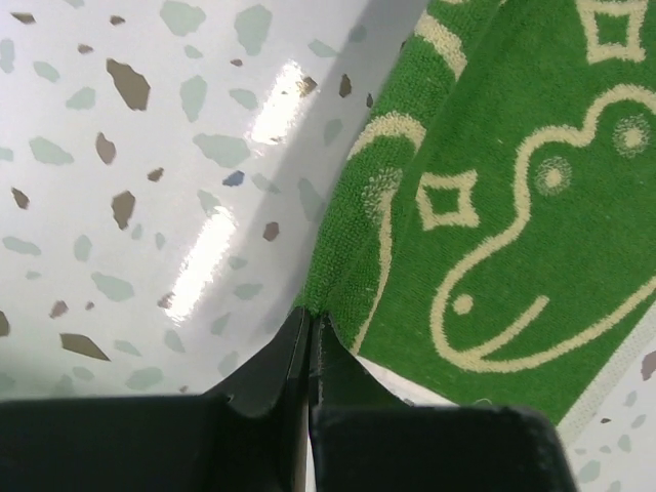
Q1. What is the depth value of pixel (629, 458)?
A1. Approx. 261 millimeters

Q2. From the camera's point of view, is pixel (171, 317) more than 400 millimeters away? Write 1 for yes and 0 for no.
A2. 0

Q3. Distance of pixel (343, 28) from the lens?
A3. Approx. 187 millimeters

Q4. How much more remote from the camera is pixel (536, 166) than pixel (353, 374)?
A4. Approx. 118 millimeters

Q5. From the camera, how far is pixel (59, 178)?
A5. Approx. 191 millimeters

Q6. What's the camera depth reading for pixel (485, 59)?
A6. Approx. 187 millimeters

